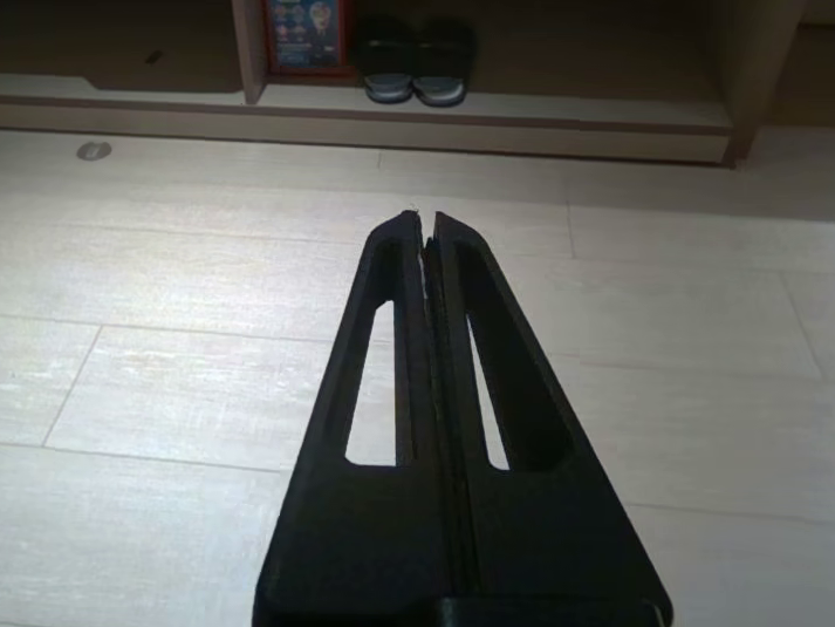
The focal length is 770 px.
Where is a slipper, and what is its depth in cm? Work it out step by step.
Location: (383, 35)
Endpoints: (354, 59), (415, 59)
Span in pixels = 415 - 354 = 61 px
Physical span ≈ 10.6 cm
Distance = focal length · physical span / span in pixels = 770 · 10.6 / 61 = 133.8 cm
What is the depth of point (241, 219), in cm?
118.0
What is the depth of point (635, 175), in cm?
124.6
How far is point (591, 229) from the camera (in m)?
1.150
